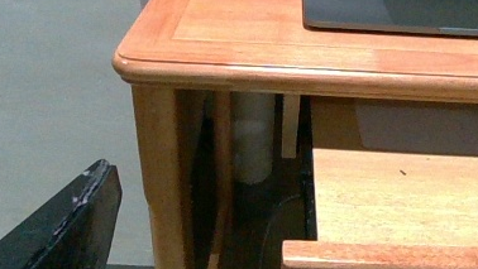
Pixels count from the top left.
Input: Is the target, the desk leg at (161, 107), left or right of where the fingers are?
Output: Confirmed: left.
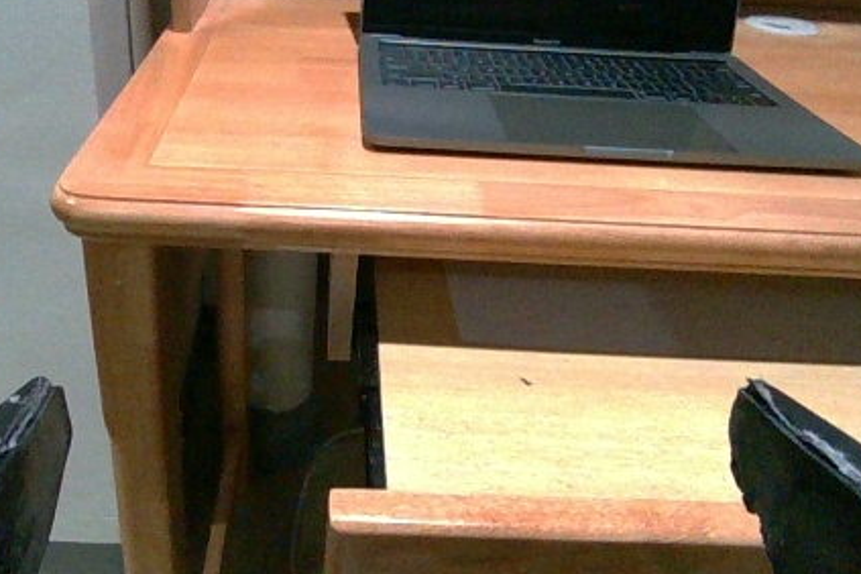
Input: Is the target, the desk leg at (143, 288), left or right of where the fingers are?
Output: Confirmed: left.
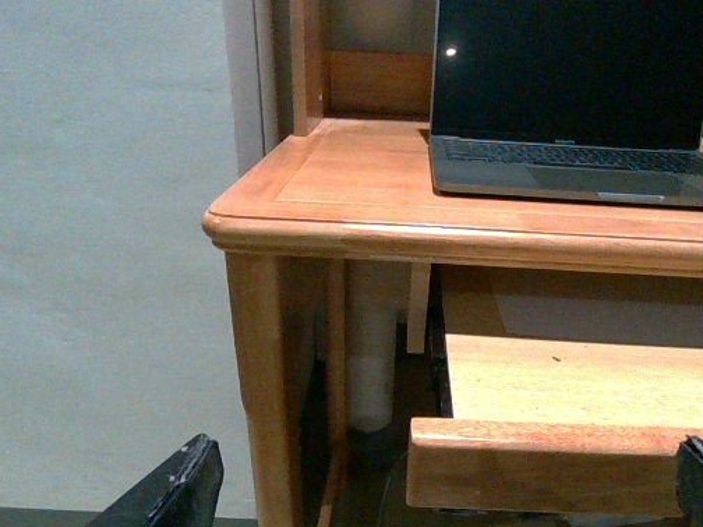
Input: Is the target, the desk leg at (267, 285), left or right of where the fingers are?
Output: Confirmed: left.
